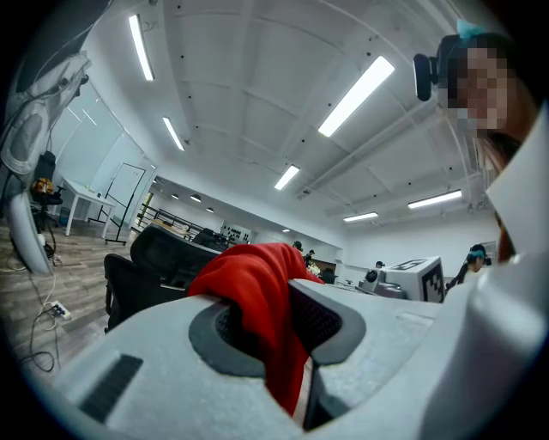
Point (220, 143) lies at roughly four hundred five centimetres from the camera.
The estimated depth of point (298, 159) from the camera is three hundred sixty-four centimetres.
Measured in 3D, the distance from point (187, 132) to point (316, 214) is five hundred ninety-five centimetres.
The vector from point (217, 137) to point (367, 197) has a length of five hundred forty-two centimetres.
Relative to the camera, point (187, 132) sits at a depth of three hundred forty centimetres.
